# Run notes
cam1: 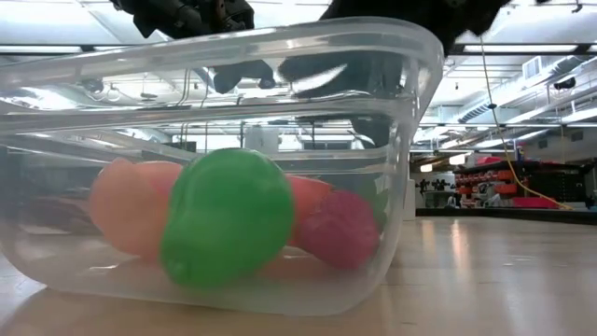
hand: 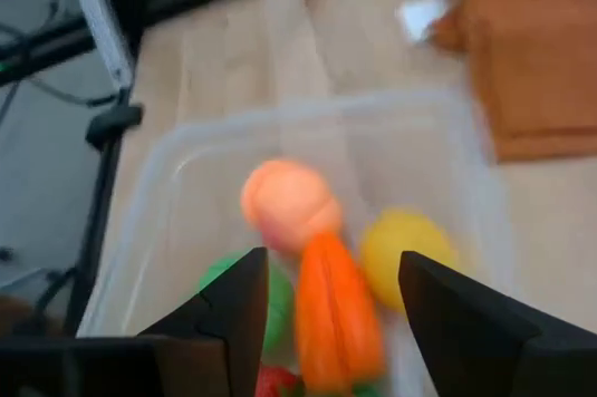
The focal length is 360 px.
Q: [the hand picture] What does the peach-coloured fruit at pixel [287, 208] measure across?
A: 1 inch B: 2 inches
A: B: 2 inches
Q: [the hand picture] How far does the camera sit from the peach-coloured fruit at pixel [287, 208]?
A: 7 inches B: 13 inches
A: A: 7 inches
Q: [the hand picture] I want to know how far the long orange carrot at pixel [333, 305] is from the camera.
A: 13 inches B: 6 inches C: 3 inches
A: B: 6 inches
